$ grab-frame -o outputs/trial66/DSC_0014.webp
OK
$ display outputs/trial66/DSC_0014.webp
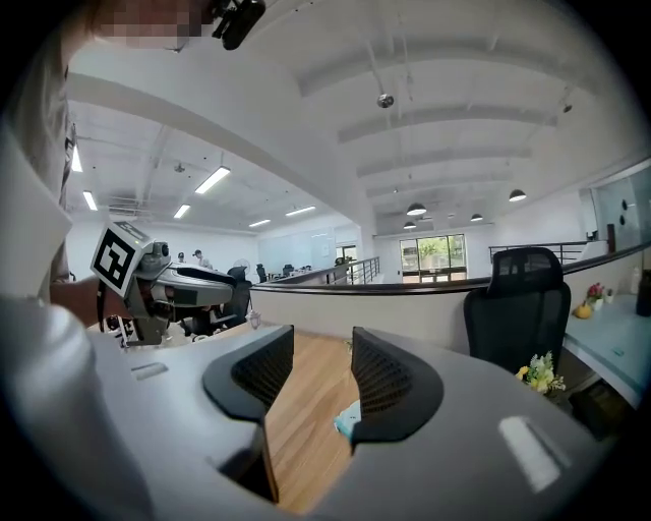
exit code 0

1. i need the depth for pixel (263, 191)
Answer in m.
About 4.83 meters
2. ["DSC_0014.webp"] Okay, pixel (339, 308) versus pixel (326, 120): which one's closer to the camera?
Pixel (339, 308)
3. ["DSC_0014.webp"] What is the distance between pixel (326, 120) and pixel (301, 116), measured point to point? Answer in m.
About 0.84 meters
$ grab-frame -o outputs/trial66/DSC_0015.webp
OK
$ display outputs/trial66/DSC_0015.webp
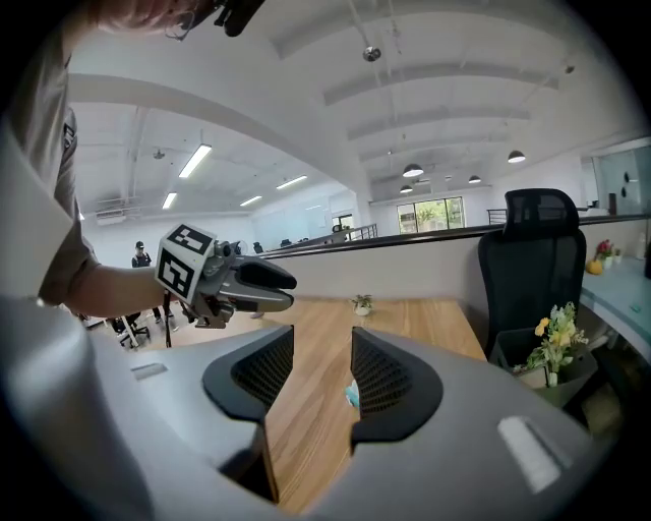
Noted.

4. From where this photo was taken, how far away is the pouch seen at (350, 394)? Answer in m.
About 0.26 meters
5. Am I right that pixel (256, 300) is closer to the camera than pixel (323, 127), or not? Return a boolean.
True
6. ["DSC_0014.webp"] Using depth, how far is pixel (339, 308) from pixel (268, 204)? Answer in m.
About 6.07 meters
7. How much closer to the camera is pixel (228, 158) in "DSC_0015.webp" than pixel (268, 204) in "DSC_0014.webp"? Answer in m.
2.45 meters
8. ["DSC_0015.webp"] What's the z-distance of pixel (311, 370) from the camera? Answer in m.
About 0.35 meters
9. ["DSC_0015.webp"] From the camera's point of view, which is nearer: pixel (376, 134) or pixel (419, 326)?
Pixel (419, 326)
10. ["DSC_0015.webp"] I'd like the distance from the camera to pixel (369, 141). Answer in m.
About 3.83 meters
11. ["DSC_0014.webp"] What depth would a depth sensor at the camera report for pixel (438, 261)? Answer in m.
About 5.78 meters
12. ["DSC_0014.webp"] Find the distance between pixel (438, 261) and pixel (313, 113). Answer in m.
About 6.86 meters
